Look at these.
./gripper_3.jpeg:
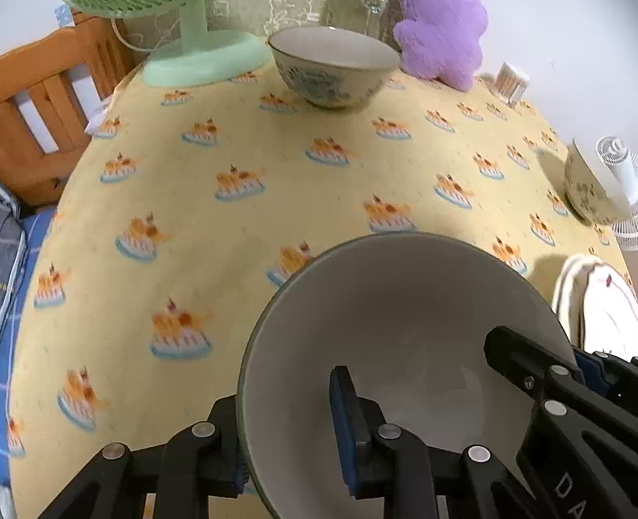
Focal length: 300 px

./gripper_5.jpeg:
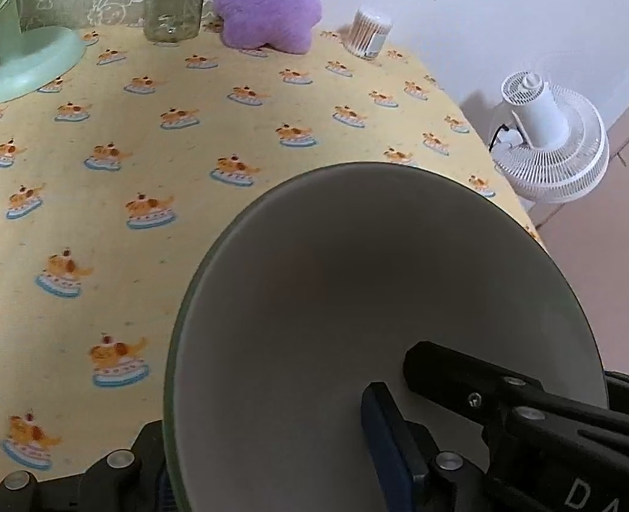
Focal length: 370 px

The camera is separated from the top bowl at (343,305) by 11.3 cm.
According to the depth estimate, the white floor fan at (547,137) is 60.7 cm from the camera.
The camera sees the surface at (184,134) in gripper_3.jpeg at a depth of 23.8 cm.
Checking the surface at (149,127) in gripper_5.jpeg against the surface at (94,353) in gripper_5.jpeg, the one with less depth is the surface at (94,353) in gripper_5.jpeg.
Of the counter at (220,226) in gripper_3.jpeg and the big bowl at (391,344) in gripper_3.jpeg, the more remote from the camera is the counter.
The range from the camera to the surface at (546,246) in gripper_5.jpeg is 116.9 cm.
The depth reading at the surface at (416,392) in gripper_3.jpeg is 13.2 cm.
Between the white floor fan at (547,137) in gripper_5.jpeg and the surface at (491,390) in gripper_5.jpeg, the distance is 72.0 cm.
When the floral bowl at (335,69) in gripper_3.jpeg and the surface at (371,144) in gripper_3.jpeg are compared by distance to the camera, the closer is the floral bowl at (335,69) in gripper_3.jpeg.
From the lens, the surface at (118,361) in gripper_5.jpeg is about 19.9 cm away.
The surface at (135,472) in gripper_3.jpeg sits 5.3 cm from the camera.
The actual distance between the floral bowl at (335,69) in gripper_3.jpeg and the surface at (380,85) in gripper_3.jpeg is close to 5.3 cm.
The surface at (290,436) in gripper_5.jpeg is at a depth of 9.4 cm.
